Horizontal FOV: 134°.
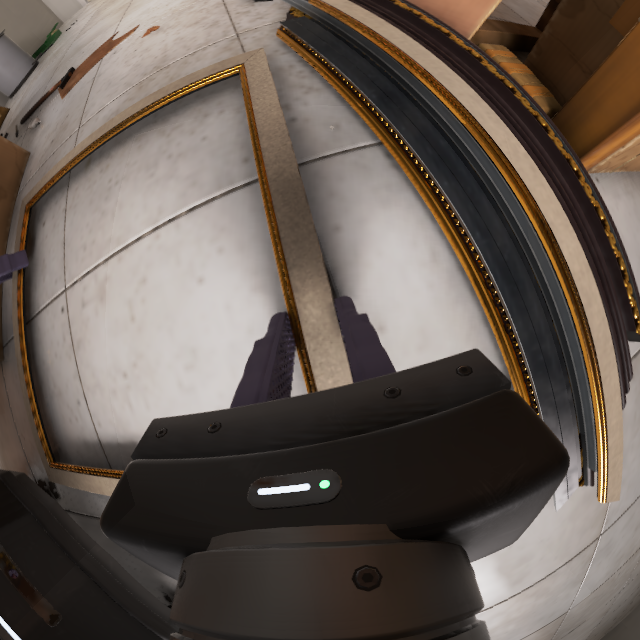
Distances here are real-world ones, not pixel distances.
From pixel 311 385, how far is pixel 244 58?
336 mm

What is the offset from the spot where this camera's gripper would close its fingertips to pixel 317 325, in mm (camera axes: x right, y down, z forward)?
(2, 3, -9)

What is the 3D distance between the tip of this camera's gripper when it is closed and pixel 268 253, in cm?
6.8

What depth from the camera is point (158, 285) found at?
216mm

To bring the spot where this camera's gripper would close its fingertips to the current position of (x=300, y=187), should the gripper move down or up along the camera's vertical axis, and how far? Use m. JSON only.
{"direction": "up", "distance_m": 0.096}

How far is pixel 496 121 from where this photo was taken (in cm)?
12.6

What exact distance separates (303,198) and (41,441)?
43.8cm

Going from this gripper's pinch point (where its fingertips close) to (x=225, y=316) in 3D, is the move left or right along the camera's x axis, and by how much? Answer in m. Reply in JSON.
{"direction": "left", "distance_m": 0.072}

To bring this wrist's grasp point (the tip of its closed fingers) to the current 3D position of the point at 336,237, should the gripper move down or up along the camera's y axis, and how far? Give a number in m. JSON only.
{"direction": "up", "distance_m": 0.064}

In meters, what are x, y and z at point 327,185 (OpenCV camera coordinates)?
(0.006, -0.111, 0.207)

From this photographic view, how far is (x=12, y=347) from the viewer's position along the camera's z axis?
0.792ft

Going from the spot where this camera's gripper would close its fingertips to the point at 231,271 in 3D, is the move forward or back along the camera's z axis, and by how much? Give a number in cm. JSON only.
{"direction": "forward", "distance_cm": 2.5}

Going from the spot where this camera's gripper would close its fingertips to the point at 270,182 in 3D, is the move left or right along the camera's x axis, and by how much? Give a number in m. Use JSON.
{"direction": "left", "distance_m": 0.033}

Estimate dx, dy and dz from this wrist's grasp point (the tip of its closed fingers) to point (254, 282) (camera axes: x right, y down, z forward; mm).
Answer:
(-48, -30, 23)

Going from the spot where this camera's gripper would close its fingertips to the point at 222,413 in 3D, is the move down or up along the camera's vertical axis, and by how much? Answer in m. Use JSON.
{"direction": "down", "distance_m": 0.028}

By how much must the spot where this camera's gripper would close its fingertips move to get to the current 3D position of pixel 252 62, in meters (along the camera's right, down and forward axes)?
(-0.067, -0.271, 0.004)

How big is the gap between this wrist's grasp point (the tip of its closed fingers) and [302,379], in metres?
0.049

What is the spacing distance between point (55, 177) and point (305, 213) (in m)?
0.379

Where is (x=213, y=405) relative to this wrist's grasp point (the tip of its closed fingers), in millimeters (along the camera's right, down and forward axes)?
(-85, 71, 22)

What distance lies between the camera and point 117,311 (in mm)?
219
